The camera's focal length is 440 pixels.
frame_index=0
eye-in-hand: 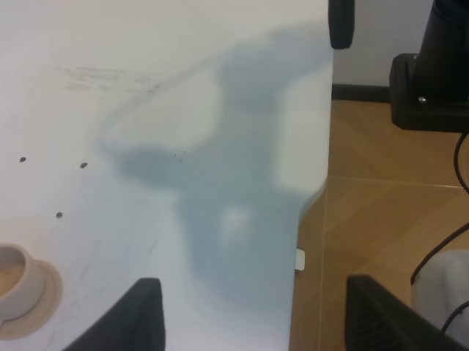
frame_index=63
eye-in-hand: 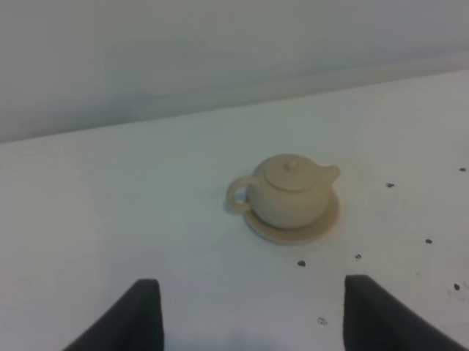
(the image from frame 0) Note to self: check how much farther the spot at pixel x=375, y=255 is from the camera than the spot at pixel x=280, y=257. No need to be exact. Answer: 33 inches
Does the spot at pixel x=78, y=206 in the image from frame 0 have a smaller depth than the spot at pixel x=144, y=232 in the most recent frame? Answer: yes
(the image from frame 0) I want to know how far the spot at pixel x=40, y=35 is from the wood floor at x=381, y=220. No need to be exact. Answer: 40 inches
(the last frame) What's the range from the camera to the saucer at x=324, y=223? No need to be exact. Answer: 19 inches
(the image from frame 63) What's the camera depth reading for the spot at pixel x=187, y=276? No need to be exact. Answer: 18 inches
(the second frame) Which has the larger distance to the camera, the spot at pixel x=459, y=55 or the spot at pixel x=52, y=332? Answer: the spot at pixel x=459, y=55
